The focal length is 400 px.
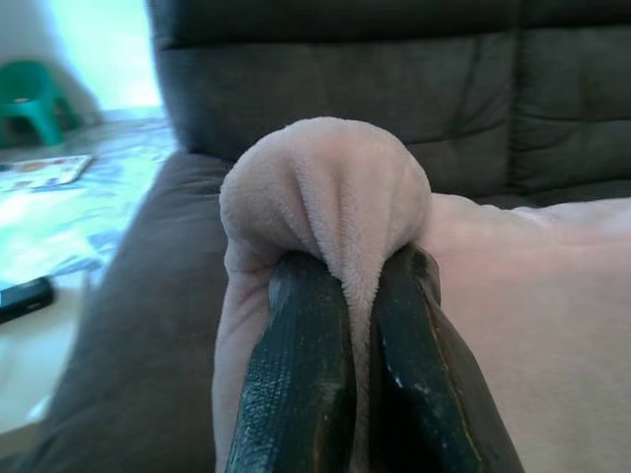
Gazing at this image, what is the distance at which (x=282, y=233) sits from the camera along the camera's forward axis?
0.082 meters

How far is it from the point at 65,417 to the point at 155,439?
79 millimetres

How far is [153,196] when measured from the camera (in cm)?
61.7

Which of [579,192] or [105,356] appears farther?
[579,192]

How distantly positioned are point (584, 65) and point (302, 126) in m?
0.967

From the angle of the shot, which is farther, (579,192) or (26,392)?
(579,192)

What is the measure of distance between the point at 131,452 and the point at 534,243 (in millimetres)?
288

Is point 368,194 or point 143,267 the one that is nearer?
point 368,194

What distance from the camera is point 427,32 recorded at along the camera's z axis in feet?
2.505

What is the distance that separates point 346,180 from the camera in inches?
3.10

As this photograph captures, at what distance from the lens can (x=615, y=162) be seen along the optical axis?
0.852 meters

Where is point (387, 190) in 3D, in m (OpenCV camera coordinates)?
(0.014, -0.009, 0.080)

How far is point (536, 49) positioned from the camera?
80.9cm

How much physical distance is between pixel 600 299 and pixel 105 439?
310 millimetres

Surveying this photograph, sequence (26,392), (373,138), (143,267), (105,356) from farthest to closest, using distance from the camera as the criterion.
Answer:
(26,392) > (143,267) > (105,356) > (373,138)

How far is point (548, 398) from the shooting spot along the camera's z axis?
87 mm

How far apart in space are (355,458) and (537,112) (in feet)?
3.067

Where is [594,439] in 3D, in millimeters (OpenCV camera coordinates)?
(58, 44, 83)

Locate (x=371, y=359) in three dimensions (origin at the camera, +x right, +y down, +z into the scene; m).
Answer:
(0.009, 0.021, 0.065)

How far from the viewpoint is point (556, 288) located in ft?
0.349

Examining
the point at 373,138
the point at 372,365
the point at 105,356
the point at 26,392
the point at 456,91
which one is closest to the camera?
the point at 372,365

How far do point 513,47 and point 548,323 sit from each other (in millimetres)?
883

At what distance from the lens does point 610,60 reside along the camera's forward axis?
0.815 metres
